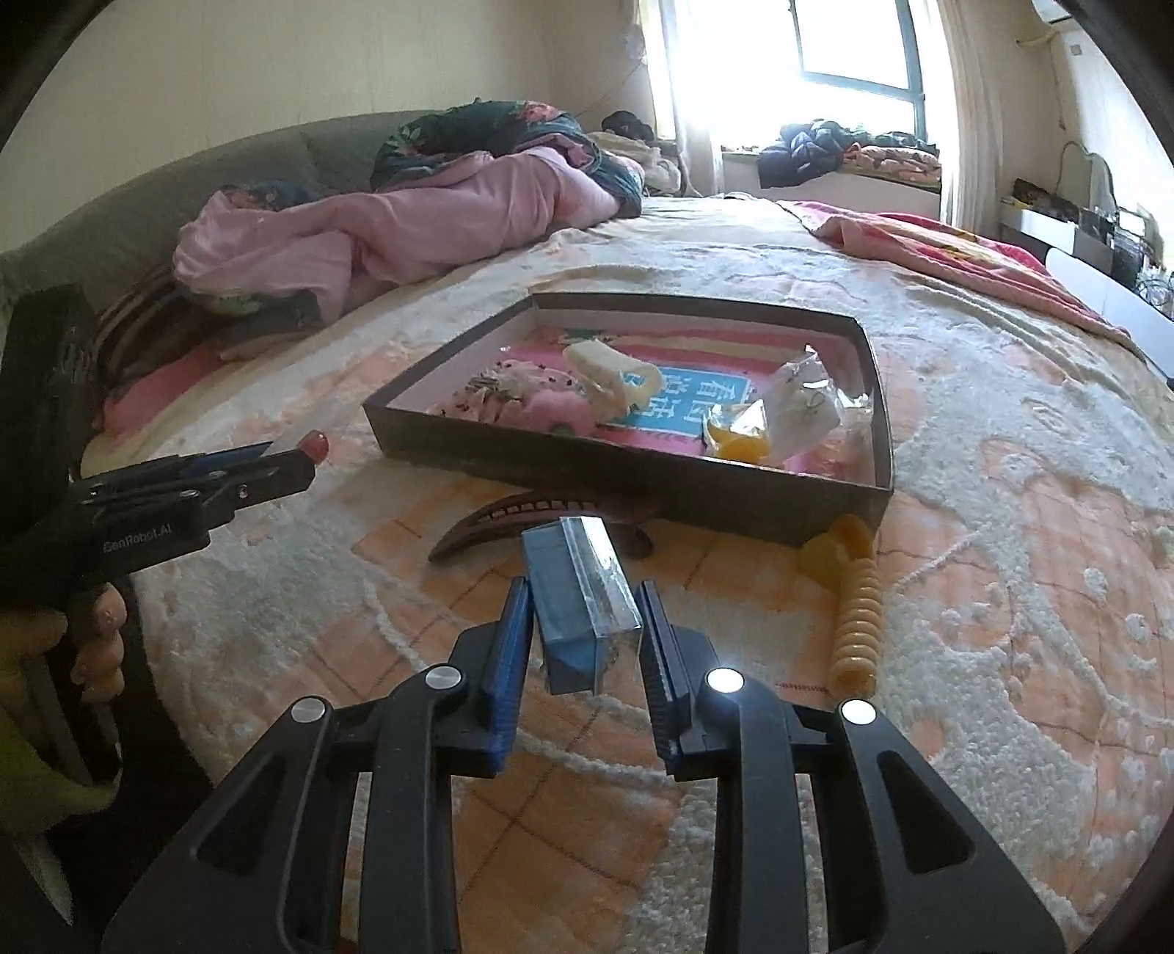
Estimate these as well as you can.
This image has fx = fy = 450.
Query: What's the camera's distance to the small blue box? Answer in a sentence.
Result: The camera sees the small blue box at a depth of 10.2 centimeters.
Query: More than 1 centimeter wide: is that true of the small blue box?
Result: yep
